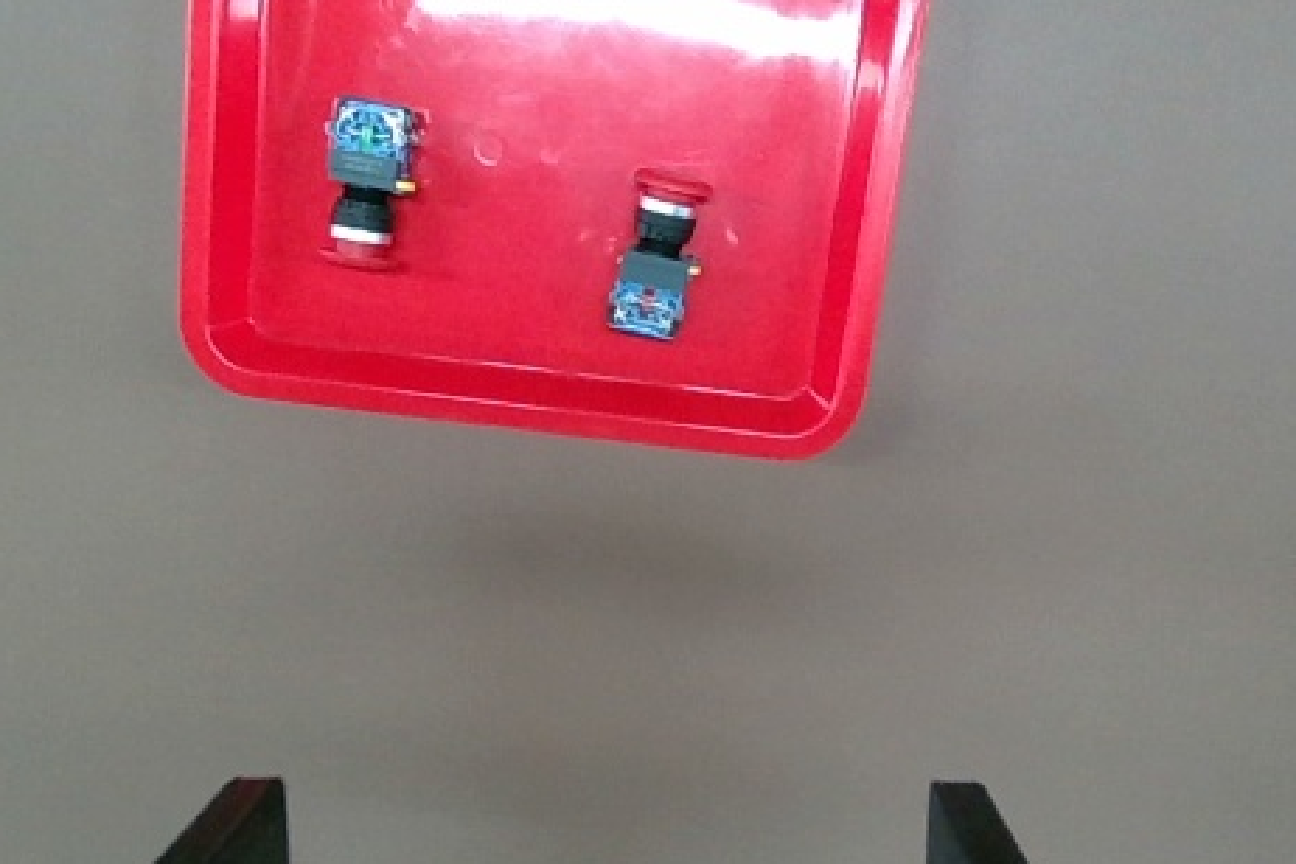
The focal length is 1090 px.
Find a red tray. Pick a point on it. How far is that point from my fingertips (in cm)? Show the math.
Where the fingertips would meet: pixel (610, 805), depth ≈ 16.4 cm
Red tray: pixel (593, 23), depth ≈ 52.1 cm
Forward = object depth - fingertip depth = 52.1 - 16.4 = 35.7 cm
Right of the fingertips ≈ -3.1 cm
Down from the fingertips ≈ -24.0 cm
Straight-line distance = √(forward² + right² + down²) = √(35.7² + (-3.1)² + (-24.0)²) = 43.1 cm
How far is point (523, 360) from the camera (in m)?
0.556
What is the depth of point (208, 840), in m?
0.130
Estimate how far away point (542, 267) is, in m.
0.546
